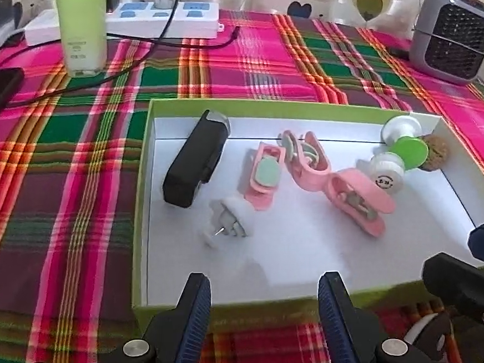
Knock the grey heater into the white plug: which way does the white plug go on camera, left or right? left
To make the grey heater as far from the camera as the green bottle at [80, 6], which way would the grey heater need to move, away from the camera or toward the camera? toward the camera
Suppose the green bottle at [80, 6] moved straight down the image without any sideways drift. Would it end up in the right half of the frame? no
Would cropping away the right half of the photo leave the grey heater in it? no
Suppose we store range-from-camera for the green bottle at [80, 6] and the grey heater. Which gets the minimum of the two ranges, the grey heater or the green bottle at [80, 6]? the green bottle
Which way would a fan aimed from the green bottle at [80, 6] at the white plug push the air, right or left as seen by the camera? right
